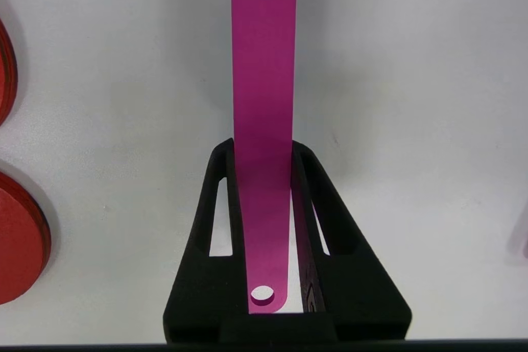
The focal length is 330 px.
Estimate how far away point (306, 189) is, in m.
0.100
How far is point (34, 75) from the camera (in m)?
0.126
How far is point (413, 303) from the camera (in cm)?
17.8
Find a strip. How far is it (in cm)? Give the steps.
Location: (263, 86)
Edges: (235, 148), (291, 148)
Span in pixels = 291 - 235 = 56 px
Real span ≈ 1.9 cm
Depth = focal length × real span / span in pixels = 330 × 1.9 / 56 = 11.2 cm
